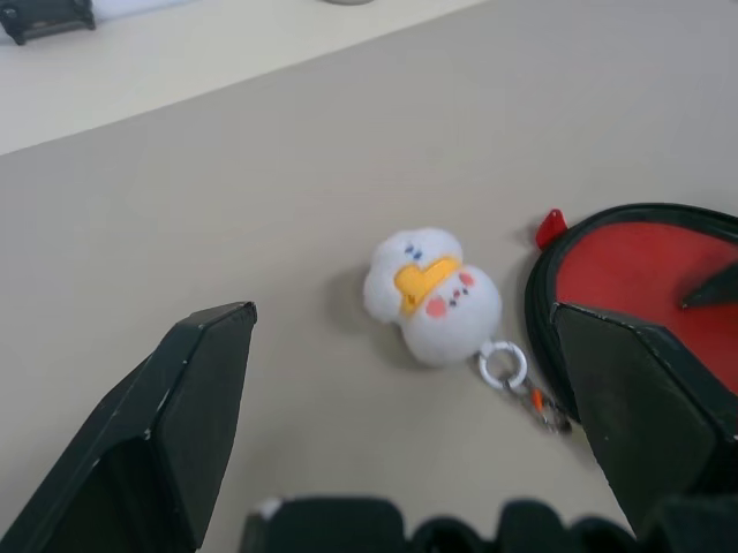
distance from camera to point column 340, row 325?
a) 23.7 centimeters
b) 16.1 centimeters
c) 10.9 centimeters
a
In this photo, does point column 679, row 353 lie less than 10 centimeters from the point the shot was taken from?
a) Yes
b) No
a
what is distance of point column 616, row 419 to the camera
a) 7.9 centimeters
b) 3.7 centimeters
a
For my depth test, please say which of point column 399, row 361 and point column 557, row 224 is the farther object.
a) point column 557, row 224
b) point column 399, row 361
a
Work out how far point column 536, row 295 is from the camera's viewpoint.
a) 23.3 centimeters
b) 10.8 centimeters
a
What's the range from the camera to point column 403, row 269?
a) 20.9 centimeters
b) 4.3 centimeters
c) 9.5 centimeters
d) 45.9 centimeters
a
